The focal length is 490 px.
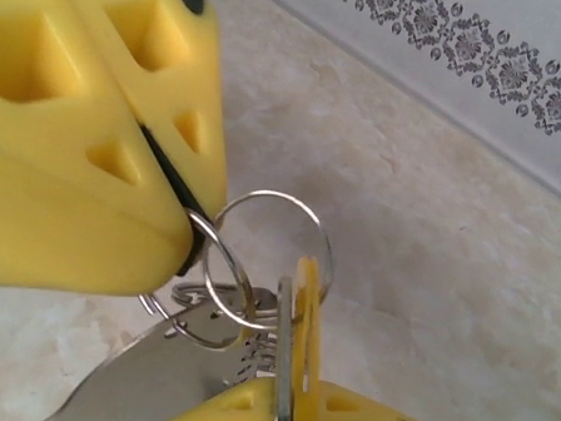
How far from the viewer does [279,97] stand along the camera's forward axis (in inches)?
21.49

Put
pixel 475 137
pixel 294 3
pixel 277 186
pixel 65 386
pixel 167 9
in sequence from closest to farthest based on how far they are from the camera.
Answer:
1. pixel 167 9
2. pixel 65 386
3. pixel 277 186
4. pixel 475 137
5. pixel 294 3

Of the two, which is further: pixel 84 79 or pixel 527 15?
pixel 527 15

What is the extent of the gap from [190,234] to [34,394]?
30.3cm

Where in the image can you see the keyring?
[216,282]

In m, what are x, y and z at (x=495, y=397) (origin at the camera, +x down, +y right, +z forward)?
(0.141, 0.162, 0.363)

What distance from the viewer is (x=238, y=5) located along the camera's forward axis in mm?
654

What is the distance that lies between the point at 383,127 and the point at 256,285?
0.837 ft

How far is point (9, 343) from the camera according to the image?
1.064ft

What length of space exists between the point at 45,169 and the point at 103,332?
319 mm

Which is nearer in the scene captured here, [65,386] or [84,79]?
[84,79]

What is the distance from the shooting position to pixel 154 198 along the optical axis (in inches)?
2.39

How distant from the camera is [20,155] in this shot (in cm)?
5.0

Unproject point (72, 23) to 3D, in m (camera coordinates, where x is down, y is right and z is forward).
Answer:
(-0.023, -0.025, 0.060)

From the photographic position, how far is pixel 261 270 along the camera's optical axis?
1.303ft

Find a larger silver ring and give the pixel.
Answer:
[319, 244]

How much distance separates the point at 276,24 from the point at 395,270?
378mm

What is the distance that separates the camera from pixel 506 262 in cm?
45.1

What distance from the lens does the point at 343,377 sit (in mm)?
352

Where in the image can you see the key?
(308, 315)
